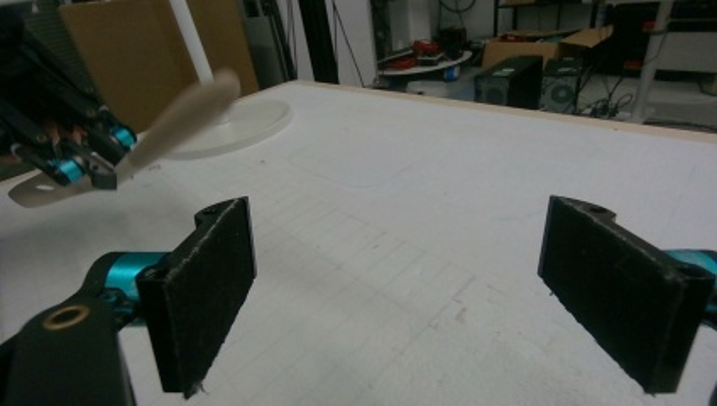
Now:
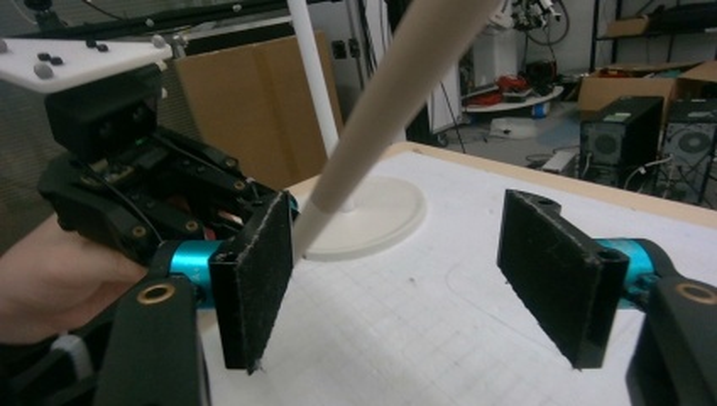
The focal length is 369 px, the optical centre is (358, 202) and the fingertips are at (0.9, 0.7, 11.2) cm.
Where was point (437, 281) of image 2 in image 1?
[282, 160]
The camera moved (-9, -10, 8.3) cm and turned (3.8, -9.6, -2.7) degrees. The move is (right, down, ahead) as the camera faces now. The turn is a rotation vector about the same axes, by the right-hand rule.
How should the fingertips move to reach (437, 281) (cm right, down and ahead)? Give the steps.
Same point in image 1: (282, 160)
Lens distortion: small
Without the rotation = (282, 160) rotated by (-3.8, 9.6, 2.7) degrees = (347, 183)
Shift in y = 183 − 281 = -98 px
Pixels from centre = 183 − 202 = -19 px
Depth = (focal length × move down − pixels from centre × move ahead) ÷ shift = (369 × (-10) − (-19) × 8.3) ÷ (-98) = (-3690 − (-157.7)) ÷ (-98) = -3532.3 ÷ (-98) = 36.0 cm
Right of the camera = (x − centre x) × depth ÷ focal length = (437 − 358) × 36.0 ÷ 369 = 7.7 cm
Down from the camera = (y − centre y) × depth ÷ focal length = (281 − 202) × 36.0 ÷ 369 = 7.7 cm
From the fingertips = (right, down, depth) − fingertips = (7.7, 7.7, 36.0) − (0.9, 0.7, 11.2) = (6.8, 7.0, 24.8) cm
Is that point where the fingertips would close? no
